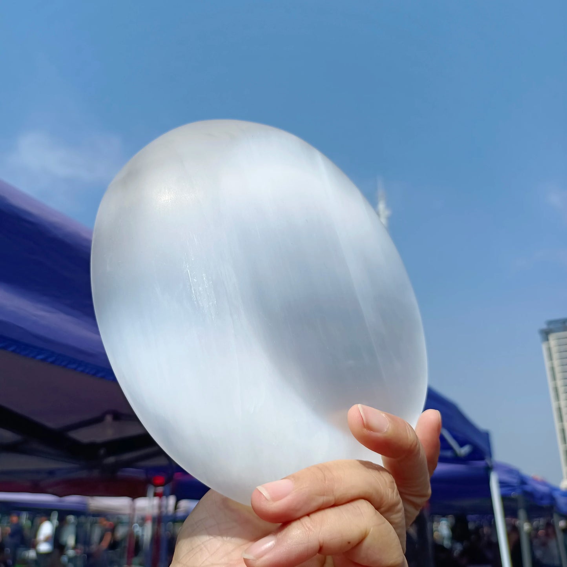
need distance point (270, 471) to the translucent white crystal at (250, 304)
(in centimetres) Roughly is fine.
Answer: 7 cm
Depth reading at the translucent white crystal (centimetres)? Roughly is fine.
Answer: 29 cm
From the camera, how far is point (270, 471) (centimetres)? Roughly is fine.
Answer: 29 cm
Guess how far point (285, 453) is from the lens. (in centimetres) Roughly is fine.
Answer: 29 cm
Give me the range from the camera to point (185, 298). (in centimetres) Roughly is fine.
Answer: 29 cm
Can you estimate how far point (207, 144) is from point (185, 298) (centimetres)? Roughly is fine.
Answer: 7 cm
